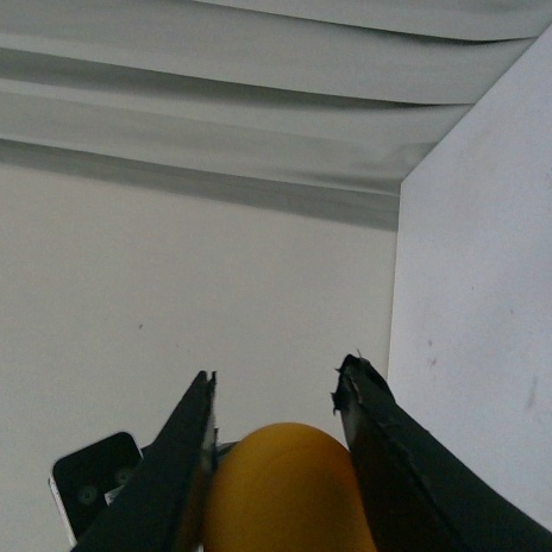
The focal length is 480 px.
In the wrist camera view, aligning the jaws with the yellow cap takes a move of 0.4 cm right and 0.5 cm down.
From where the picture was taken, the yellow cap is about 8.3 cm away.
